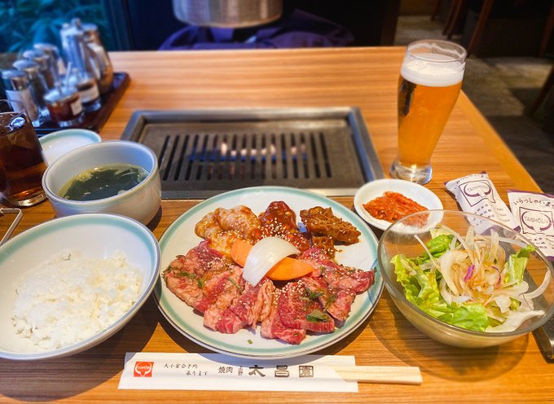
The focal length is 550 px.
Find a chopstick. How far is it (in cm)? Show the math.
Position in the image: (380, 374)
Opposite edges: (333, 369), (420, 376)
Apparent size = √((420 - 333)² + (376 - 369)²) = 87 px
Physical size ≈ 6.9 cm
Distance = focal length × physical size / apparent size = 550 × 6.9 / 87 = 43.6 cm
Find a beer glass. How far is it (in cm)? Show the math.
Position in the image: (424, 103)
Opposite edges: (408, 180), (439, 40)
Apparent size = √((439 - 408)² + (180 - 40)²) = 143 px
Physical size ≈ 15.3 cm
Distance = focal length × physical size / apparent size = 550 × 15.3 / 143 = 58.8 cm
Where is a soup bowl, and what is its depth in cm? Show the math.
Position in the image: (100, 157)
Opposite edges: (42, 177), (160, 183)
Apparent size = √((160 - 42)² + (183 - 177)²) = 118 px
Physical size ≈ 11.8 cm
Distance = focal length × physical size / apparent size = 550 × 11.8 / 118 = 55.0 cm
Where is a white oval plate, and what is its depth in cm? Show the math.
Position in the image: (248, 336)
Opposite edges: (156, 286), (375, 265)
Apparent size = √((375 - 156)² + (286 - 265)²) = 220 px
Physical size ≈ 19.2 cm
Distance = focal length × physical size / apparent size = 550 × 19.2 / 220 = 48.0 cm
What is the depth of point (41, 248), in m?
0.498
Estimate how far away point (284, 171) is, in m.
0.702
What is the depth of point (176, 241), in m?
0.535
